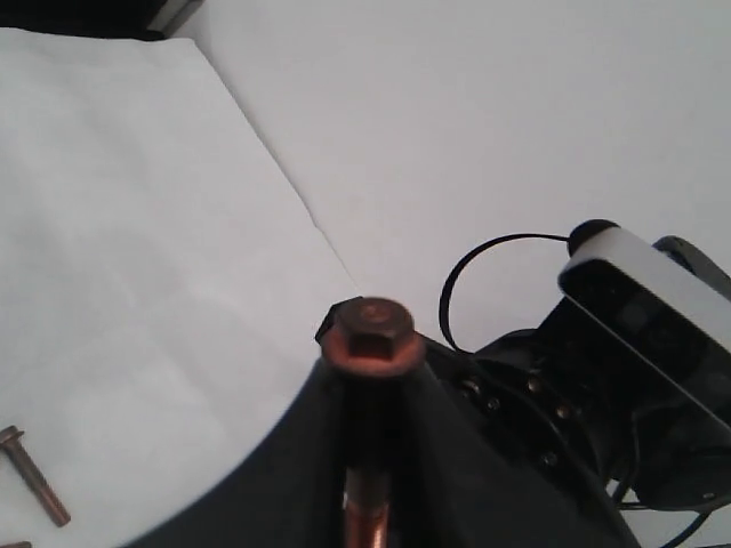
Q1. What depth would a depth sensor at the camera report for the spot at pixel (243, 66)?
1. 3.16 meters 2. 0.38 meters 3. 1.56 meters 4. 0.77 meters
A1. 4. 0.77 meters

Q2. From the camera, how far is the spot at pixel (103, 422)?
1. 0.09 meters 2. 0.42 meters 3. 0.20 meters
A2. 2. 0.42 meters

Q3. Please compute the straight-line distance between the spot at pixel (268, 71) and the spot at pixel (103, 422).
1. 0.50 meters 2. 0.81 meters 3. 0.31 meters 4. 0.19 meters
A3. 1. 0.50 meters

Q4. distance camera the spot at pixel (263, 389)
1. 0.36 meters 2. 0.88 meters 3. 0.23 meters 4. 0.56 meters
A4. 4. 0.56 meters

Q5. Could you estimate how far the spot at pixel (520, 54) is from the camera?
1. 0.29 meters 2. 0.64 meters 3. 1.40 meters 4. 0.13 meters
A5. 2. 0.64 meters

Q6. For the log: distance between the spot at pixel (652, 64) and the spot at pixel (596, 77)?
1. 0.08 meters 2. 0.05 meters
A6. 2. 0.05 meters

